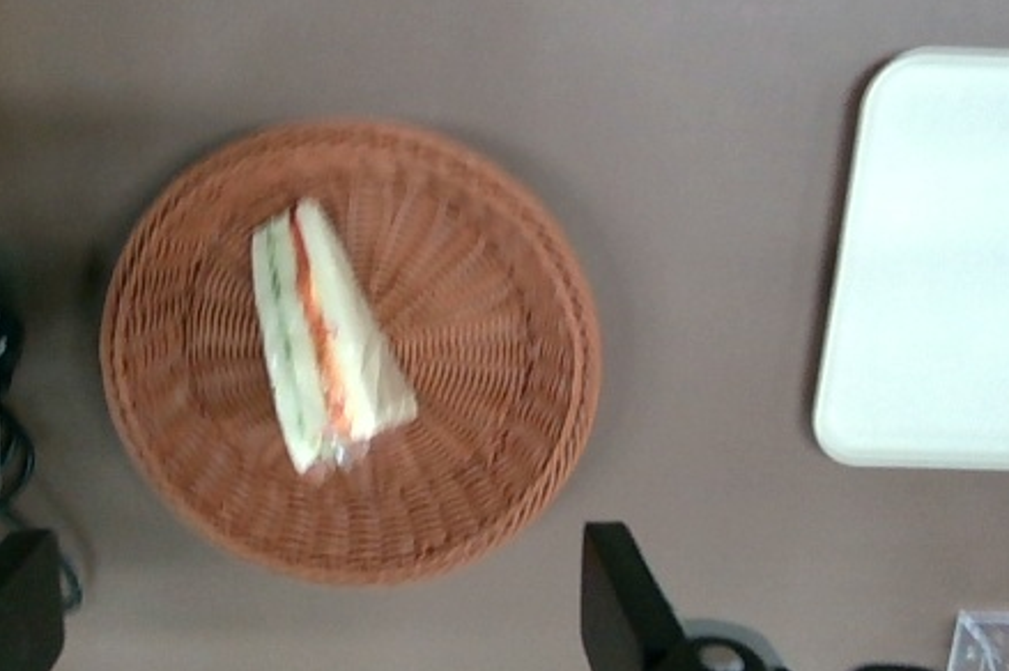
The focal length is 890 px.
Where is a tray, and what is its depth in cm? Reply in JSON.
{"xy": [1007, 258], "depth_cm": 55.2}
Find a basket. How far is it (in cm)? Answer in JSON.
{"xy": [479, 304], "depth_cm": 55.2}
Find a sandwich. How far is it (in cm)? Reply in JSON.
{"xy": [322, 338], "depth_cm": 47.5}
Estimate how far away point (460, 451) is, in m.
0.582
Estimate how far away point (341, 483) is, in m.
0.590
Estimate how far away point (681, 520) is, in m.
0.610
